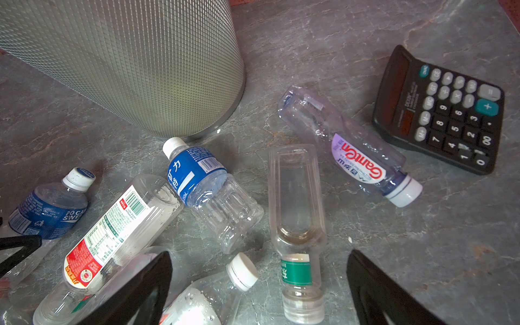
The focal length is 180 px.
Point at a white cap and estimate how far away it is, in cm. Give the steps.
Location: (242, 272)
Edges: (231, 261), (254, 283)
Span in the image = sqrt((254 - 231)**2 + (283 - 261)**2) = 32 px
Actual span ~ 3.2 cm
Distance = focal length * actual span / span in the image = 180 * 3.2 / 32 = 18.0 cm
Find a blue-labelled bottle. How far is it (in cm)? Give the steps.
Location: (208, 190)
Edges: (188, 206), (227, 171)
Span in the image = sqrt((227 - 188)**2 + (206 - 171)**2) = 52 px
Actual span ~ 5.9 cm
Distance = focal length * actual span / span in the image = 180 * 5.9 / 52 = 20.4 cm
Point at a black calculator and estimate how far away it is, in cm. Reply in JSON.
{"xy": [439, 110], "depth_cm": 22.4}
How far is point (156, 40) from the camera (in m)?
0.16
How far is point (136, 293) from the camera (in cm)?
6.9
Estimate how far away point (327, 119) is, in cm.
21.6
